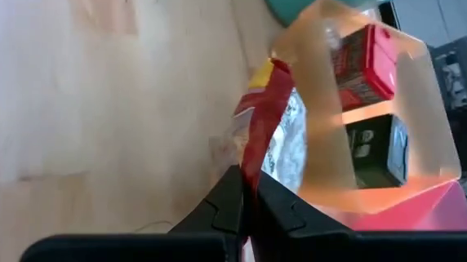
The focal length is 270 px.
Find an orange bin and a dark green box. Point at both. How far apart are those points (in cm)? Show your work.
Orange bin: at (328, 189), depth ≈ 22.0 cm
Dark green box: at (377, 135), depth ≈ 21.8 cm
Gap in the image plane ≈ 6.0 cm
Depth gap = 22.0 − 21.8 = 0.2 cm
Straight-line distance = √(gap in the image plane² + depth gap²) = √(6.0² + 0.2²) = 6.0 cm
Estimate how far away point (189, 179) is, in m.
0.195
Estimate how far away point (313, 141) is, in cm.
23.1
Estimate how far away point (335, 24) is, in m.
0.242
